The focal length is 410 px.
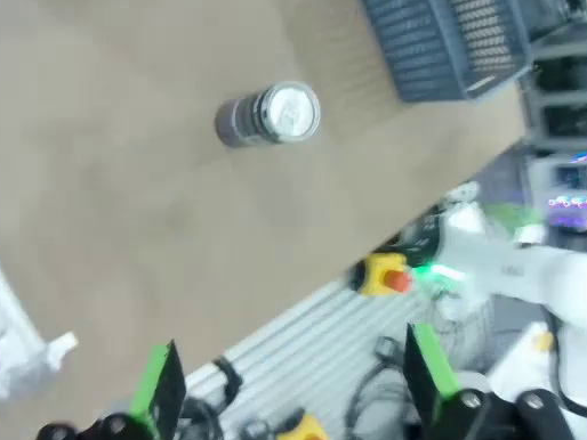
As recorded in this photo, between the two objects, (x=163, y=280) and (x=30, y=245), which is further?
(x=163, y=280)

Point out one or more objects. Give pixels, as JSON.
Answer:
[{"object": "black can", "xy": [267, 116]}]

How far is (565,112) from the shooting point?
2.151m

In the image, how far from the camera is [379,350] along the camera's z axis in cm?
82.3

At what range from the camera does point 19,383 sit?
37.7 centimetres

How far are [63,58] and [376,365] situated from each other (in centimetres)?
79.5

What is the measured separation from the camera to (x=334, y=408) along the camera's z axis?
79.3 centimetres

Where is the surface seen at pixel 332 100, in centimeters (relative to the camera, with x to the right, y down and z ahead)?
(5.4, -16.1, 54.4)

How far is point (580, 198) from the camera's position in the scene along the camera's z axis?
2304 mm

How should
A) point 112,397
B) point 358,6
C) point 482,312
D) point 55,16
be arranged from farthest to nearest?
1. point 482,312
2. point 358,6
3. point 112,397
4. point 55,16

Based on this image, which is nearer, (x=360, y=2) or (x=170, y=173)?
(x=170, y=173)

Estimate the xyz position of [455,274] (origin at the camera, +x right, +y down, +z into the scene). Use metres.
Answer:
(0.336, 0.113, 0.814)

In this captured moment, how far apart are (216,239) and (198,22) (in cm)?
26.0

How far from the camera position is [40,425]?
0.390 m

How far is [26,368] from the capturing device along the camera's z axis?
380 mm

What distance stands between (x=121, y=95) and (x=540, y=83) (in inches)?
102.75

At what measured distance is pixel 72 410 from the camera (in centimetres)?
41.1

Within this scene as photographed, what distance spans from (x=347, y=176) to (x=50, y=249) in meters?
0.390
